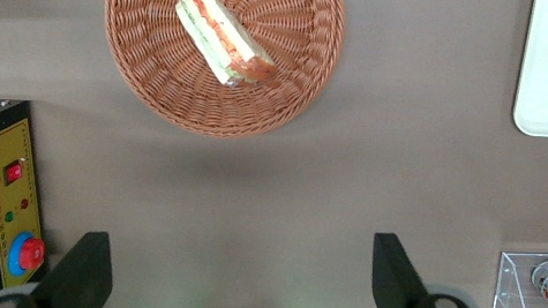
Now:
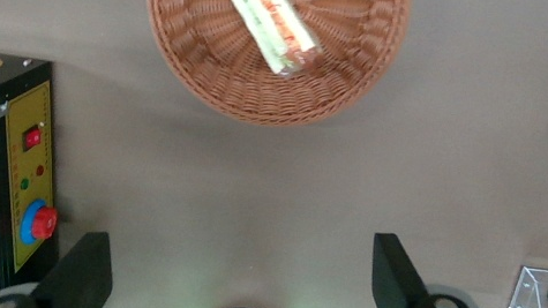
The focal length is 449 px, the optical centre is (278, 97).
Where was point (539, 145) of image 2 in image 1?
[495, 130]
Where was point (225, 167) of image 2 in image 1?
[200, 184]
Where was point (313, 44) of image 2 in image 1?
[253, 53]
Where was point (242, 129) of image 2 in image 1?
[212, 145]
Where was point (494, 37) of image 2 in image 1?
[434, 32]
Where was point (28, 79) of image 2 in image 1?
[5, 117]
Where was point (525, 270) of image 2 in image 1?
[504, 255]
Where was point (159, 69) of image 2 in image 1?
[128, 97]
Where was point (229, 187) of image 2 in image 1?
[206, 203]
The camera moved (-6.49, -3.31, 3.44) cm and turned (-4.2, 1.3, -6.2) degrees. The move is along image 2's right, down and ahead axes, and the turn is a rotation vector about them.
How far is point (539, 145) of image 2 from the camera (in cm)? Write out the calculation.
Match in image 1: (495, 130)
Lens distortion: small
Without the rotation = (495, 130) rotated by (4.2, -1.3, 6.2) degrees = (479, 119)
Shift in x = 479 − 539 = -60 px
Pixels from centre = 479 − 278 = 201 px
Depth = (focal length × move right − pixels from centre × move ahead) / shift = (449 × (-6.49) − 201 × 3.44) / (-60) = (-2914.01 − 691.44) / (-60) = -3605.45 / (-60) = 60.1 cm
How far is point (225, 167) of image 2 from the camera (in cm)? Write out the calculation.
Match in image 1: (200, 184)
Lens distortion: small
Without the rotation = (200, 184) rotated by (4.2, -1.3, 6.2) degrees = (183, 141)
Shift in x = 183 − 225 = -42 px
Pixels from centre = 183 − 278 = -95 px
Depth = (focal length × move right − pixels from centre × move ahead) / shift = (449 × (-6.49) − (-95) × 3.44) / (-42) = (-2914.01 − (-326.8)) / (-42) = -2587.21 / (-42) = 61.6 cm
